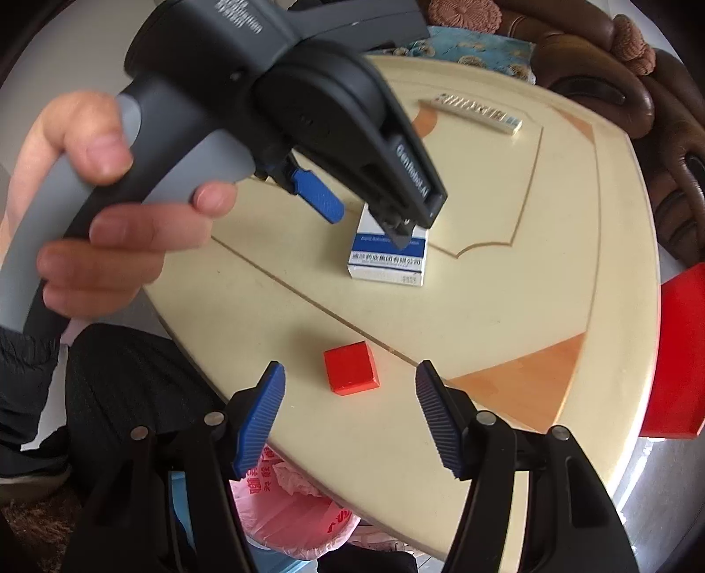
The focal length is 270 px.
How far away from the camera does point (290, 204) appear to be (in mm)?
294

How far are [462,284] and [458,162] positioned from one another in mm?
164

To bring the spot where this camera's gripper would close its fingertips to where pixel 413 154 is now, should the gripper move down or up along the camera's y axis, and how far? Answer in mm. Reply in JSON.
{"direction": "up", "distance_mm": 89}

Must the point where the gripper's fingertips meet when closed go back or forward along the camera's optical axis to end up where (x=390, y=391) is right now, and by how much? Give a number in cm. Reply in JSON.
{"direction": "forward", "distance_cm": 6.1}

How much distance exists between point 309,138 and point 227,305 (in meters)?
0.214

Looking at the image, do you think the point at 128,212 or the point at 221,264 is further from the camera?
the point at 221,264

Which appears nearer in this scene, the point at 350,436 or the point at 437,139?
the point at 350,436

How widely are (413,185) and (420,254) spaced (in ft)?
0.390

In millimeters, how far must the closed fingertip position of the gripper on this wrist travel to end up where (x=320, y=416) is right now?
87

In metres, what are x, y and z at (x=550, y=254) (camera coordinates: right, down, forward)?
(0.192, -0.042, 0.205)

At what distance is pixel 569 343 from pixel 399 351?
0.150m

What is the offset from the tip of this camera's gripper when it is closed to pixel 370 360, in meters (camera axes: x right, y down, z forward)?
(0.013, 0.005, 0.045)

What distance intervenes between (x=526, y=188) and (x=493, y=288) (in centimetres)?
14.5

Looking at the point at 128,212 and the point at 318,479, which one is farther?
the point at 318,479

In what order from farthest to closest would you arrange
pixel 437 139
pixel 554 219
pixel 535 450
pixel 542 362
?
pixel 437 139
pixel 554 219
pixel 542 362
pixel 535 450

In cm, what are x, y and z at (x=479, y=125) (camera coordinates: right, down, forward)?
(19.0, -25.1, 30.3)

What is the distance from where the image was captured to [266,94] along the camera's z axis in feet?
0.201

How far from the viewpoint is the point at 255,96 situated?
63mm

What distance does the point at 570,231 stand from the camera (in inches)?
8.21

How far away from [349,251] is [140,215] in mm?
195

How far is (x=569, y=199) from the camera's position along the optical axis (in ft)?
0.736

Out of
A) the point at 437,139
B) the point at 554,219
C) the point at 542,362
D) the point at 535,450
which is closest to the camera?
the point at 535,450

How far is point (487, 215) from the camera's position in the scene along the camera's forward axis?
23.6 cm

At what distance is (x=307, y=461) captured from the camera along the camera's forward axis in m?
0.179

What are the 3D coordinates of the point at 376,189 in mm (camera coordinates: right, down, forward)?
(11, -43, 102)

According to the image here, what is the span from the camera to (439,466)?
15.9 cm

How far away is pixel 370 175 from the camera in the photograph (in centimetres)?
9.4
